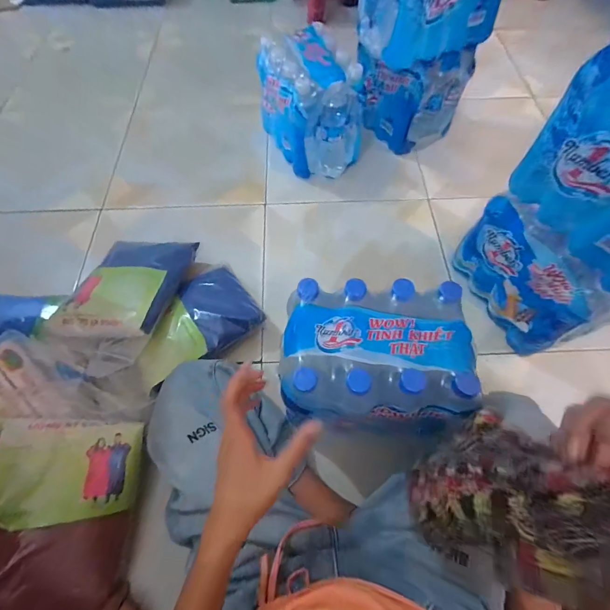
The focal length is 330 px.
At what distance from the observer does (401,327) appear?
414mm

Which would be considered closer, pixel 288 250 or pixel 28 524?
pixel 28 524

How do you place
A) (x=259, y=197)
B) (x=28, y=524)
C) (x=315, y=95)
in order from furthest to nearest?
(x=259, y=197), (x=315, y=95), (x=28, y=524)

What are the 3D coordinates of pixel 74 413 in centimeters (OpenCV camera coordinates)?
(-36.4, 17.1, 51.9)

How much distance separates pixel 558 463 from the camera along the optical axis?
0.199 m

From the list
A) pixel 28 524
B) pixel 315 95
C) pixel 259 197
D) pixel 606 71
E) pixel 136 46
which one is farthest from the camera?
pixel 136 46

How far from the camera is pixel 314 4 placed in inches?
45.35

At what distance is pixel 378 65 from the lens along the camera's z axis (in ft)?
2.592

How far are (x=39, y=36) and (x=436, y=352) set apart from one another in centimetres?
167.2

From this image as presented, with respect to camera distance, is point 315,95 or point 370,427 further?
point 315,95

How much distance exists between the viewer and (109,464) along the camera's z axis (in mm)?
476

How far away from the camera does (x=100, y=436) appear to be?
484mm

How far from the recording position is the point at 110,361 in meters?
0.528

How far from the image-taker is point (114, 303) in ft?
1.827

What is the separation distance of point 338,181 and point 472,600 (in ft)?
2.564

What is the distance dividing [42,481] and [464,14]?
105.8 centimetres

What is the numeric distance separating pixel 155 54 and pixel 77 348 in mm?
1155

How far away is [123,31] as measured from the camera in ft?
3.926

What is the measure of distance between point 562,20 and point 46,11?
1888mm

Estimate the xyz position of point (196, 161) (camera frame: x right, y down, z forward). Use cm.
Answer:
(-32.0, -42.4, 97.0)

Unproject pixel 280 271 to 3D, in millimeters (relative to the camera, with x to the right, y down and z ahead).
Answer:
(-54, -73, 719)

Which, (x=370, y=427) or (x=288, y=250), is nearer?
(x=370, y=427)

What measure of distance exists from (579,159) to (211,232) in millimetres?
660
